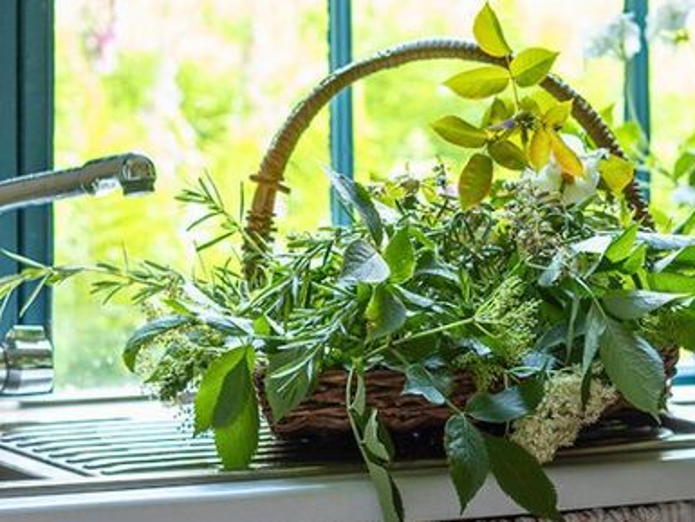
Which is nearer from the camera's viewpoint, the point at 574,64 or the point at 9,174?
the point at 9,174

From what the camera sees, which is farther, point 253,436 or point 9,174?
point 9,174

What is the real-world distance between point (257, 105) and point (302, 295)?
792mm

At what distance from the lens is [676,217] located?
257 centimetres

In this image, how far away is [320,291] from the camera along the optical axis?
186 centimetres

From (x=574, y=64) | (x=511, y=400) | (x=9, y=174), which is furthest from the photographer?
(x=574, y=64)

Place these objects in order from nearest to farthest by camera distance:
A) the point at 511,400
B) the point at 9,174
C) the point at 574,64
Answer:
the point at 511,400 → the point at 9,174 → the point at 574,64

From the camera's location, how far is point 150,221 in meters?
2.60

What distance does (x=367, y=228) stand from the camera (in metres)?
1.87

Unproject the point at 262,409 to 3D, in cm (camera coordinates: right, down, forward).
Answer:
(-6, 11, 193)

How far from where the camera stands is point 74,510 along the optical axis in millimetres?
1673

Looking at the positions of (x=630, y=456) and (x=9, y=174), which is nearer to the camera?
(x=630, y=456)

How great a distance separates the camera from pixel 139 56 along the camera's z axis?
2.57m

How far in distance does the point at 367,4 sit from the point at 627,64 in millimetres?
303

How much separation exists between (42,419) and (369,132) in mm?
586

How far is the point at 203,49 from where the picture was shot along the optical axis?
8.54 feet

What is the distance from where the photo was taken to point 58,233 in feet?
8.27

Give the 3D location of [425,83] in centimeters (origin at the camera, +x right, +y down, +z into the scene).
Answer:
(8, -19, 268)

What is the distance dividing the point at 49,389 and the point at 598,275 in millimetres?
575

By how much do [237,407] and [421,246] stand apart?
201 millimetres

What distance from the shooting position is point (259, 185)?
2.11m

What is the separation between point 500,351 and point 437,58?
459 mm

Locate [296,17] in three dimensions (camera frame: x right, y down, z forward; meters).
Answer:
(-0.05, -0.26, 2.62)
